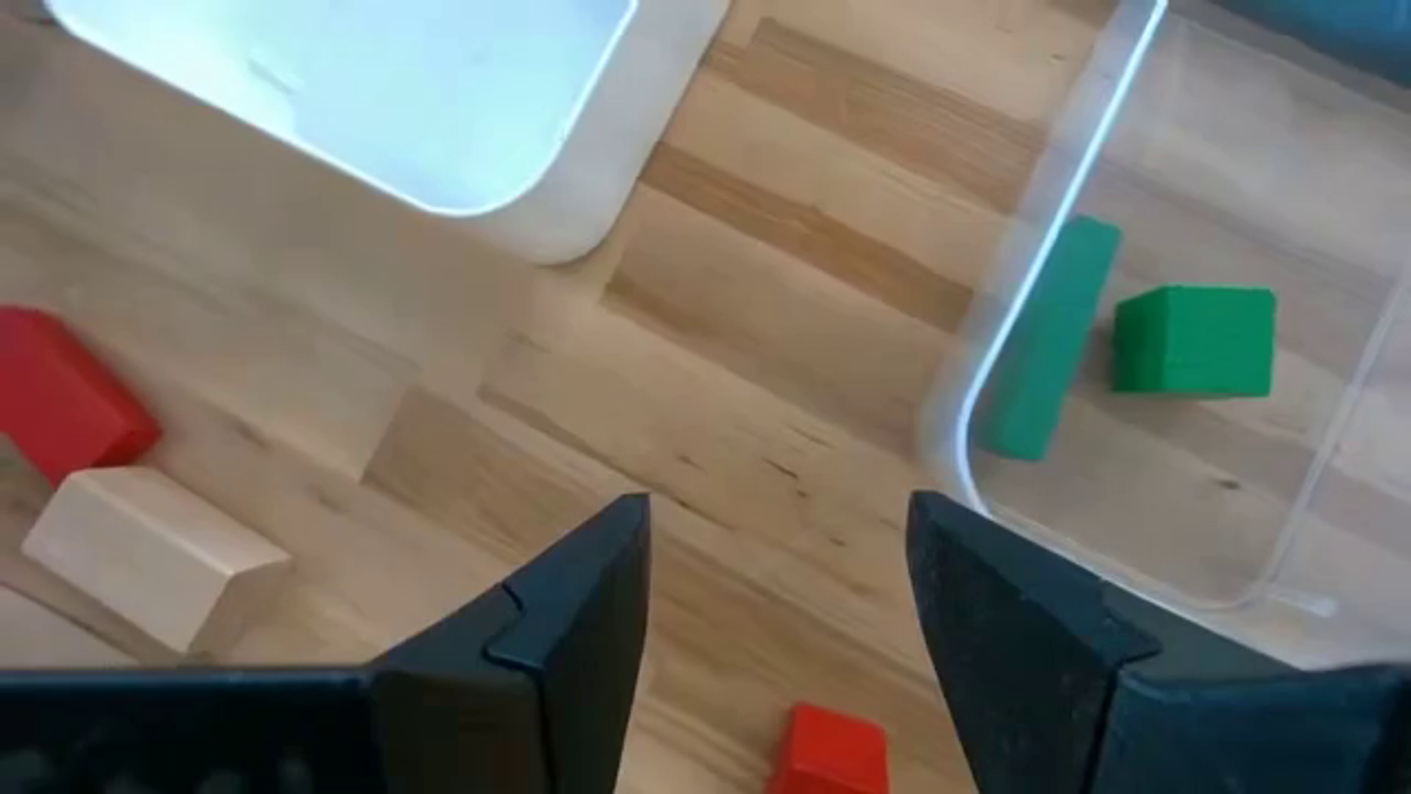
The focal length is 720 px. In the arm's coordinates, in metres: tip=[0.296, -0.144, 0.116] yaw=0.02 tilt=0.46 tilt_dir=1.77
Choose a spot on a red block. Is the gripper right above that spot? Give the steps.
Red block: at (834, 742)
Where the gripper would land: (786, 490)
Error right in the image ≈ 0.013 m
Error up in the image ≈ -0.076 m
Image right, in the arm's axes = (cos(yaw), sin(yaw)) = (cos(0.02), sin(0.02)) = (1.000, 0.020)
Image up, in the arm's axes = (-sin(yaw), cos(yaw)) = (-0.020, 1.000)
Move = error right × image right + error up × image up = 0.013 × (1.000, 0.020) + (-0.076) × (-0.020, 1.000) = (0.015, -0.076) m
Target = tip + move = (0.296, -0.144) + (0.015, -0.076) = (0.311, -0.220) m
Length of the move = √(0.015² + (-0.076)²) = 0.077 m
Lined up (within 0.02 m)? 0.077 ≥ 0.02, so no
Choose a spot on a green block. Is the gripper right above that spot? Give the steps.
Green block: at (1037, 371)
Where the gripper would land: (786, 490)
Error right in the image ≈ 0.074 m
Error up in the image ≈ 0.036 m
Image right, in the arm's axes = (cos(yaw), sin(yaw)) = (cos(0.02), sin(0.02)) = (1.000, 0.020)
Image up, in the arm's axes = (-sin(yaw), cos(yaw)) = (-0.020, 1.000)
Move = error right × image right + error up × image up = 0.074 × (1.000, 0.020) + 0.036 × (-0.020, 1.000) = (0.073, 0.037) m
Target = tip + move = (0.296, -0.144) + (0.073, 0.037) = (0.369, -0.107) m
Length of the move = √(0.073² + 0.037²) = 0.082 m
Lined up (within 0.02 m)? 0.082 ≥ 0.02, so no
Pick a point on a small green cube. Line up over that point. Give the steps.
Small green cube: at (1193, 334)
Where the gripper would land: (786, 490)
Error right in the image ≈ 0.113 m
Error up in the image ≈ 0.045 m
Image right, in the arm's axes = (cos(yaw), sin(yaw)) = (cos(0.02), sin(0.02)) = (1.000, 0.020)
Image up, in the arm's axes = (-sin(yaw), cos(yaw)) = (-0.020, 1.000)
Move = error right × image right + error up × image up = 0.113 × (1.000, 0.020) + 0.045 × (-0.020, 1.000) = (0.112, 0.047) m
Target = tip + move = (0.296, -0.144) + (0.112, 0.047) = (0.408, -0.097) m
Length of the move = √(0.112² + 0.047²) = 0.121 m
Lined up already (within 0.02 m)? 0.121 ≥ 0.02, so no
